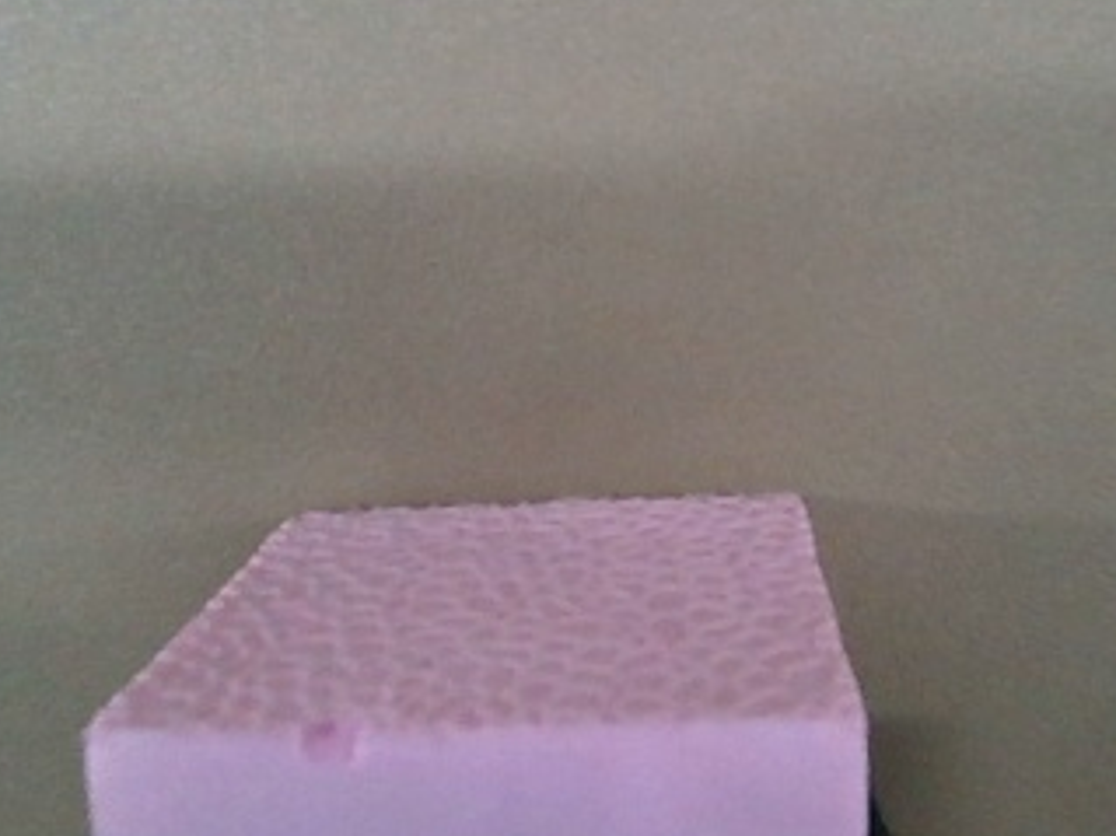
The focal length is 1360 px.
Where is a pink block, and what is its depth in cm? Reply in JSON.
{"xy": [477, 708], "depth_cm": 10.4}
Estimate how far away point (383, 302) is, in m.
0.151
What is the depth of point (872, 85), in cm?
14.4
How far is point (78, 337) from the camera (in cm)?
15.4
